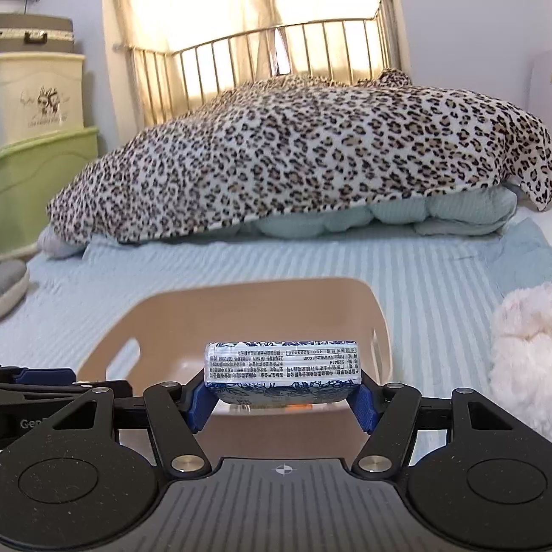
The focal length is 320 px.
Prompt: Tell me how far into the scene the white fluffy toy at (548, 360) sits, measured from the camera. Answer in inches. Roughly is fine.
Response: Maybe 9 in.

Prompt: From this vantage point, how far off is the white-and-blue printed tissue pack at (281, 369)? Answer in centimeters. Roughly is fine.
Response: It's about 11 cm away.

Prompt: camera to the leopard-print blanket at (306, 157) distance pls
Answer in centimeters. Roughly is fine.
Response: About 65 cm from the camera.

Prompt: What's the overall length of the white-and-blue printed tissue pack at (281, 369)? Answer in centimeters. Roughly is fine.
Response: It comes to about 6 cm.

